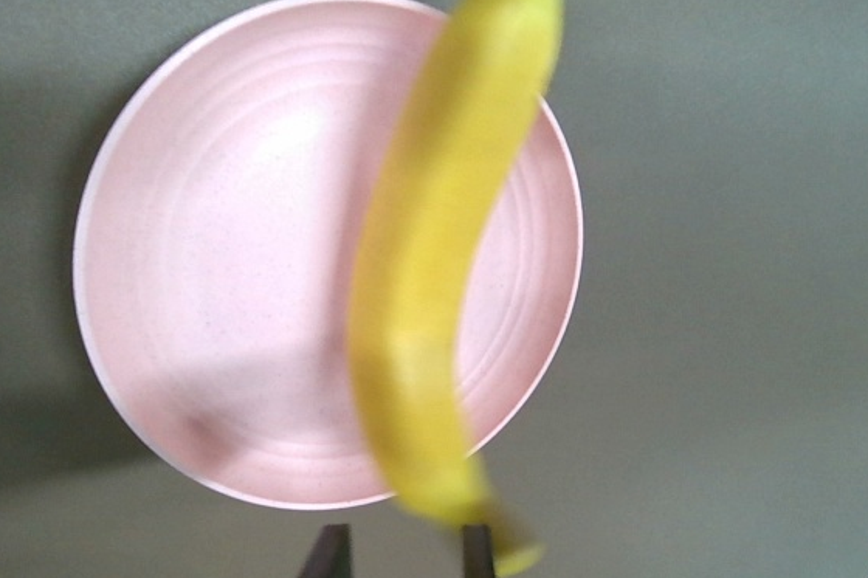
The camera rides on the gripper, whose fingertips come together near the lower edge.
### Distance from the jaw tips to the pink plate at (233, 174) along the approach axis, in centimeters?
5.7 cm more.

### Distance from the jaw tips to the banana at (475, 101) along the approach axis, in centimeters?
1.3 cm more.

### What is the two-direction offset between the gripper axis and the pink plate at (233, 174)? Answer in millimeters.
Move 62 mm to the left and 111 mm up.

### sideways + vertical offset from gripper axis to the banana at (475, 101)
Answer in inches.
To line the gripper up with the banana at (475, 101) in its own frame, it should move 0.7 in to the right and 4.9 in up.

